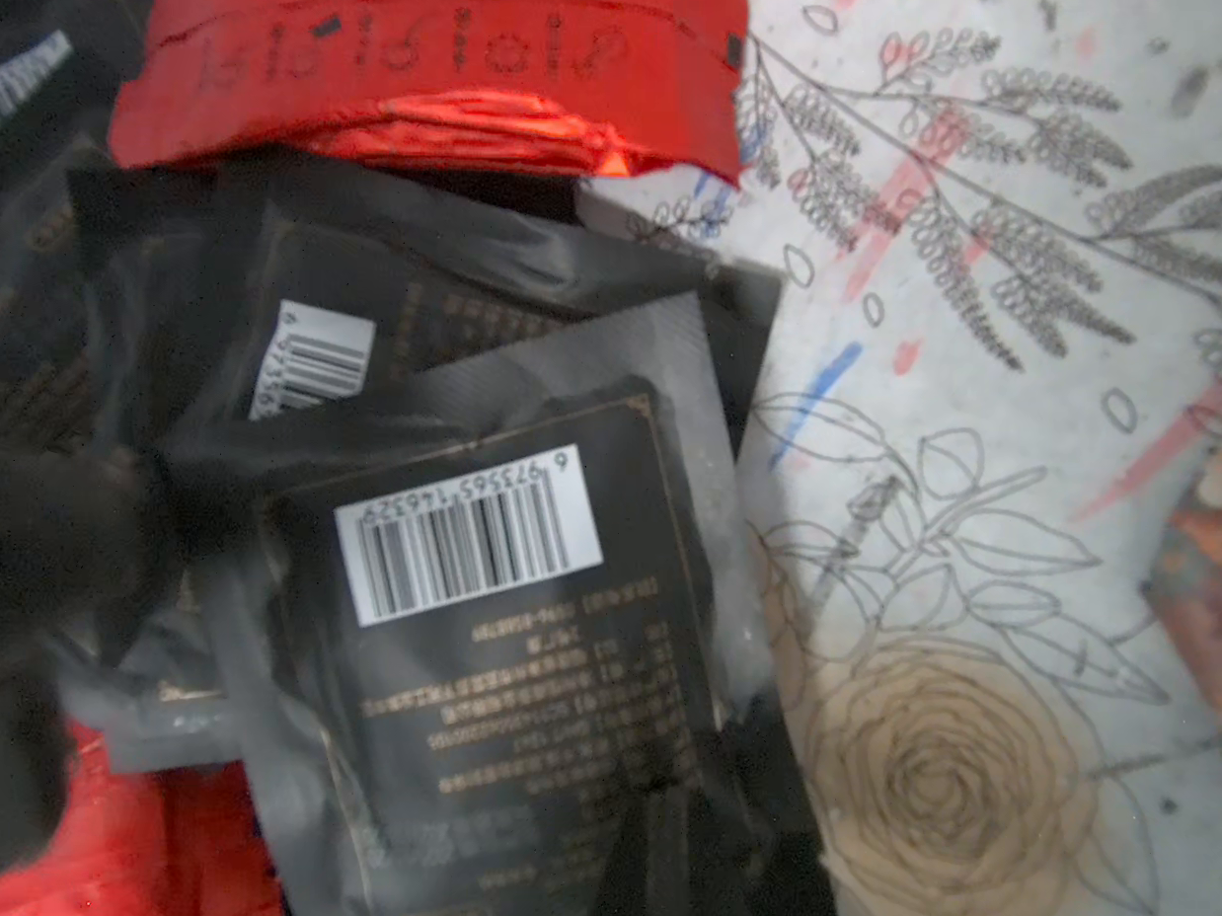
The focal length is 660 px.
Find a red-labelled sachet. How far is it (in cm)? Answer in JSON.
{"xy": [407, 13], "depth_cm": 9.6}
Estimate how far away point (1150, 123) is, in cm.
8.9
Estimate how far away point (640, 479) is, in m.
0.090
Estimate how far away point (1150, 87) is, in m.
0.090
